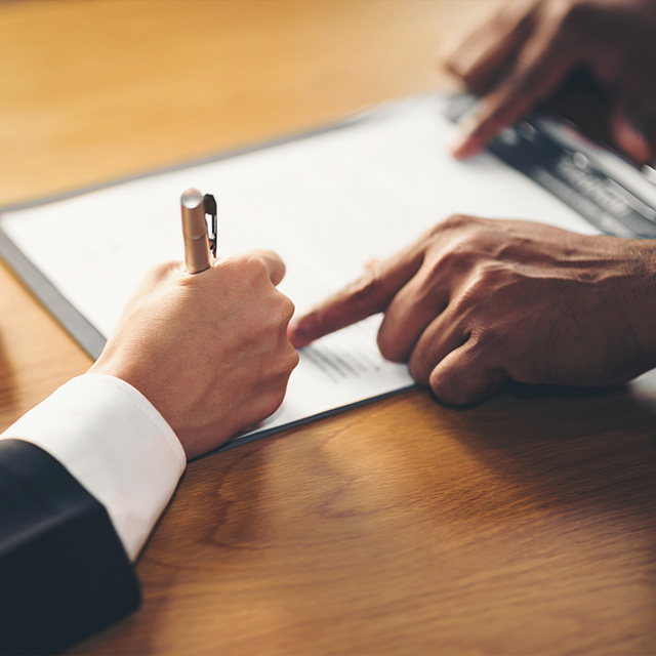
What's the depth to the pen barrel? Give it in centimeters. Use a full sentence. From the lens, the pen barrel is about 52.2cm away.
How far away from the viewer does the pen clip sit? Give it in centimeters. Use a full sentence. From where the picture was taken, the pen clip is about 54.1cm away.
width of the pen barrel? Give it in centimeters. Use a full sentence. A gripper closing on the pen barrel needs an opening of about 1.1cm.
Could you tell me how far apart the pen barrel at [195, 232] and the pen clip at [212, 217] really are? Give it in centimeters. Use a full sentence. The distance separating the pen barrel at [195, 232] and the pen clip at [212, 217] is roughly 2.1cm.
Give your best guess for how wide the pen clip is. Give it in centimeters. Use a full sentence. The real width of the pen clip is roughly 0.4cm.
